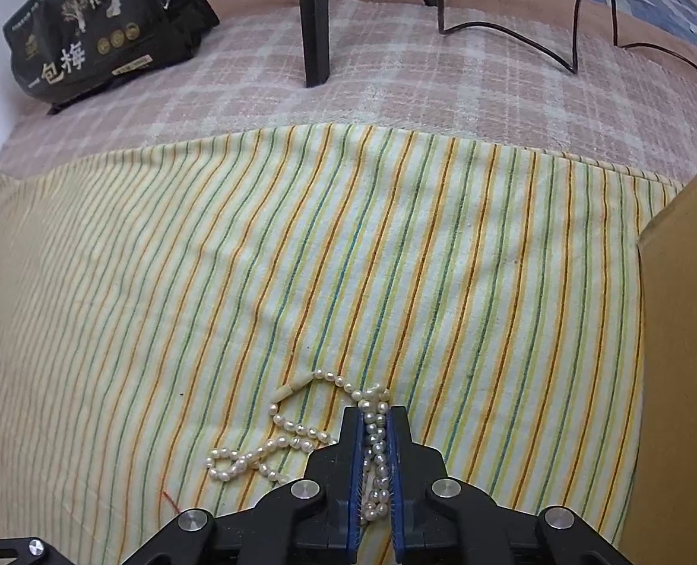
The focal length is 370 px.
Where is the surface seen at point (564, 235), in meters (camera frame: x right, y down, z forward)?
(0.086, -0.021, 0.129)

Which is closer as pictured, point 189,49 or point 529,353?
point 529,353

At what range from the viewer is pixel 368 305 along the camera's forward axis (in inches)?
5.16

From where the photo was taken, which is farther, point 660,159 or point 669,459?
point 660,159

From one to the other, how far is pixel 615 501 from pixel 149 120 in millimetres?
328

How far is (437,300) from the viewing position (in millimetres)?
127

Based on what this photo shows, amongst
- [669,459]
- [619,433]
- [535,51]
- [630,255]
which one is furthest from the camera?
[535,51]

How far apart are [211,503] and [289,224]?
4.54 inches

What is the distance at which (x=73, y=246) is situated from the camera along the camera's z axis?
18.0 cm

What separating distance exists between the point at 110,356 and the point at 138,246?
5.6 cm

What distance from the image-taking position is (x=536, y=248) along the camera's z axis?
0.128 m

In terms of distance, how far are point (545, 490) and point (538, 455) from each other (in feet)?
0.043

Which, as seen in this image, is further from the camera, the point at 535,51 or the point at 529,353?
the point at 535,51

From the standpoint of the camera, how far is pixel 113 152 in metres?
0.204

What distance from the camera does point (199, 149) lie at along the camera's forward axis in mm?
182

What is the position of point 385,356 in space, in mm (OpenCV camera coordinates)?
(13, 25, 123)

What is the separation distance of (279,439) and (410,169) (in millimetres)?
118

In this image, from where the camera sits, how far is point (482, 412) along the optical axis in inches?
4.32

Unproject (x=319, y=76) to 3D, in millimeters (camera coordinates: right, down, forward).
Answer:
(-19, -124, 195)

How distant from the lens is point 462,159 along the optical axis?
148mm

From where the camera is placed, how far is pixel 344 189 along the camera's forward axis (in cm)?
15.2

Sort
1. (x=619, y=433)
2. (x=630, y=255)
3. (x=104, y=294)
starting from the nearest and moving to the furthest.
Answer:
(x=619, y=433) → (x=630, y=255) → (x=104, y=294)

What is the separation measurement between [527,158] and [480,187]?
0.029 meters
